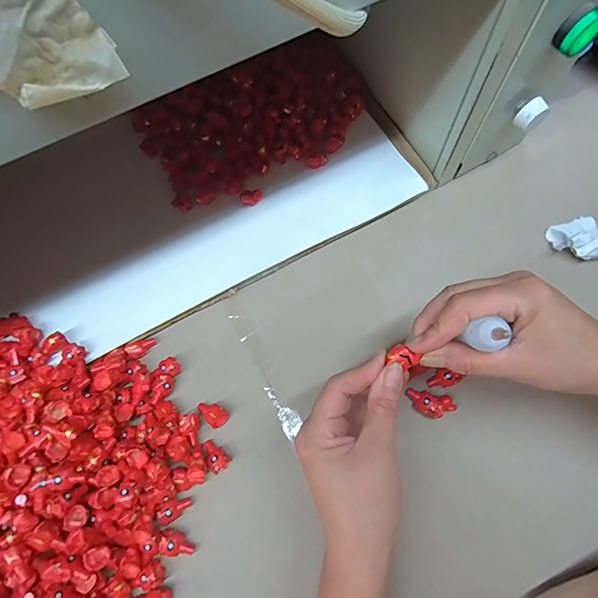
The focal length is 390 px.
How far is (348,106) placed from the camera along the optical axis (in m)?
0.408

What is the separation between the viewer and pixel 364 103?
16.56 inches

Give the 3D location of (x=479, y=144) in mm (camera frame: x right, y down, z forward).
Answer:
(179, -153, 391)

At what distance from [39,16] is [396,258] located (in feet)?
1.032

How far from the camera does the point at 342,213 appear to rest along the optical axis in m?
0.370

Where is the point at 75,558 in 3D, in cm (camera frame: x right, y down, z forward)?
(-15.6, 18.1, 27.6)

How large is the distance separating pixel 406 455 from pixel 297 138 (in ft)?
1.007

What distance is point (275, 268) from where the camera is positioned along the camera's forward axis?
1.198 feet

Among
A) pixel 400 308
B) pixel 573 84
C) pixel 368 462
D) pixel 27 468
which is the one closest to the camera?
pixel 368 462

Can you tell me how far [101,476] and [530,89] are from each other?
1.515 ft

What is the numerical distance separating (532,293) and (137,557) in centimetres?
32.7

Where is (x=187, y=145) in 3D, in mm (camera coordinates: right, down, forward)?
(-112, -154, 397)

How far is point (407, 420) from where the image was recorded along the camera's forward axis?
0.325m

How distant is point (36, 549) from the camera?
274 millimetres

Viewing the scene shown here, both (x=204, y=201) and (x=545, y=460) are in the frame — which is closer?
(x=545, y=460)

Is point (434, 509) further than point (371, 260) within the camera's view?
No

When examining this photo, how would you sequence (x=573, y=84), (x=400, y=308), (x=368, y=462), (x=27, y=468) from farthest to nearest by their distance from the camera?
(x=573, y=84) → (x=400, y=308) → (x=27, y=468) → (x=368, y=462)

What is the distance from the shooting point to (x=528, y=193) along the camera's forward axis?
0.409m

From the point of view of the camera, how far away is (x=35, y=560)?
276mm

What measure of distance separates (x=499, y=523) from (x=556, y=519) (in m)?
0.042

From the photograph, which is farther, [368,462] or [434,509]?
[434,509]

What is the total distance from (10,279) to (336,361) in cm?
43.0

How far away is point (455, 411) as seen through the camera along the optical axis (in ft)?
1.054
